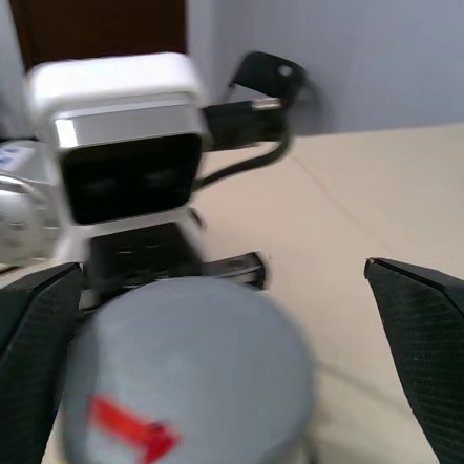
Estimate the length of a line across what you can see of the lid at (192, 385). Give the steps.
True size ≈ 4.9 cm
Edge pixels: (64, 385), (315, 385)
Size in the image = 315 - 64 = 251 px
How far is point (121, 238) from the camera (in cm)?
14.8
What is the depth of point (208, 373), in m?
0.080
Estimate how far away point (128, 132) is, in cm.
11.1
